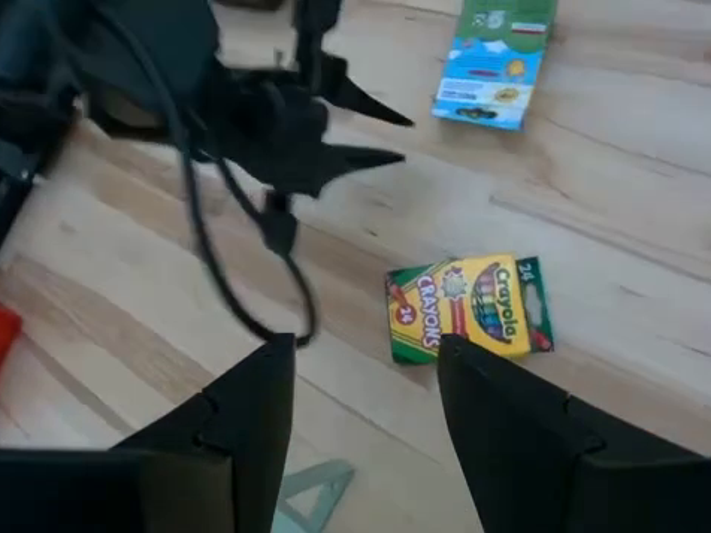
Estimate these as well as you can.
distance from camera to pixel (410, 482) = 37.1 centimeters
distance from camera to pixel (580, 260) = 37.0 centimeters
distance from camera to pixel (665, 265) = 35.2 centimeters
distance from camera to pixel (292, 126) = 26.4 centimeters
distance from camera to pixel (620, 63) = 39.2 centimeters
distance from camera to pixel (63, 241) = 55.0 centimeters
